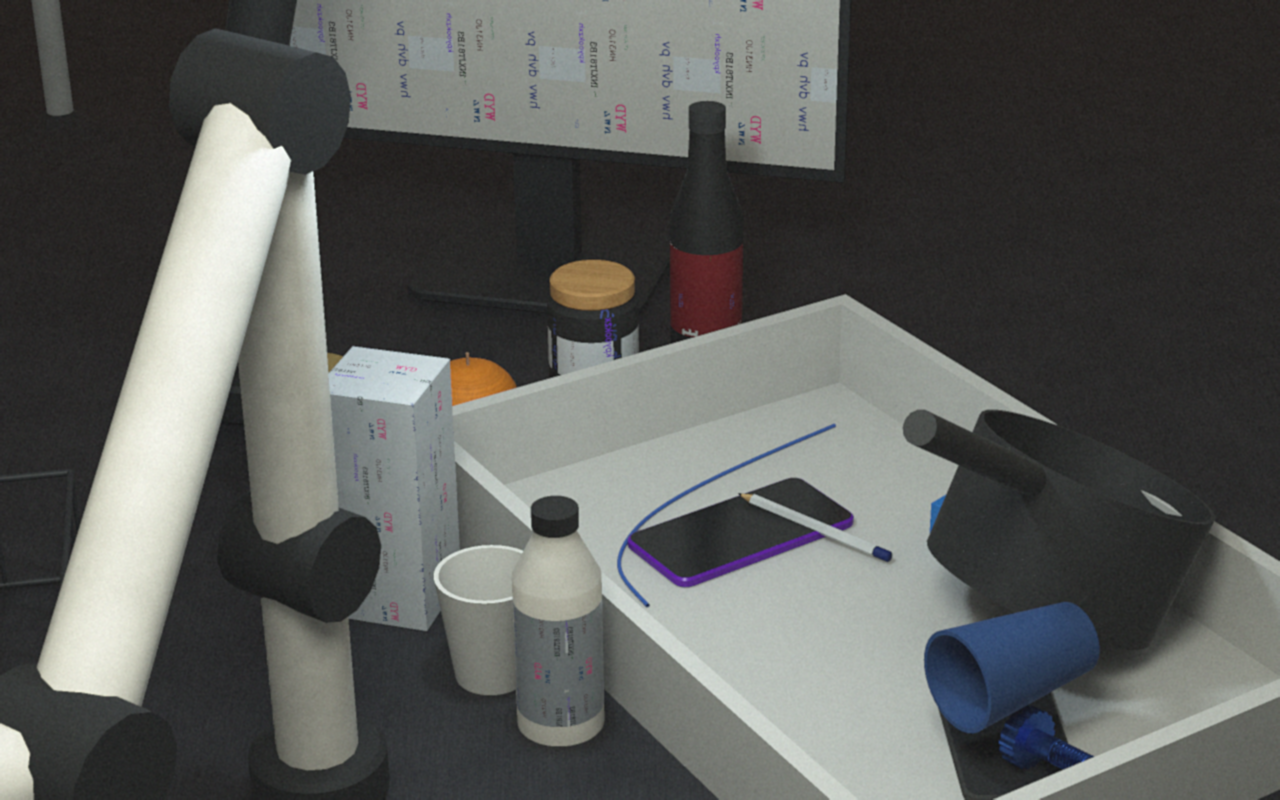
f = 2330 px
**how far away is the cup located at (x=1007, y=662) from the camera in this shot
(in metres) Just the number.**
1.41

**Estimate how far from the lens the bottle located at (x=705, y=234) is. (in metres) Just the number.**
1.88

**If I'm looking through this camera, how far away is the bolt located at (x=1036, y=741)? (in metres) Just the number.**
1.43

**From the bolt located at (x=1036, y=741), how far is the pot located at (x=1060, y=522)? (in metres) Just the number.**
0.14

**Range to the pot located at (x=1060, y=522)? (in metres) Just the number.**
1.49

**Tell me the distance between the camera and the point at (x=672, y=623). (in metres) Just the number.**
1.61

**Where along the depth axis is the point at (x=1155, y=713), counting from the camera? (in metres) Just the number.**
1.52

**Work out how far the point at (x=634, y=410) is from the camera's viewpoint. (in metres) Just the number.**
1.82

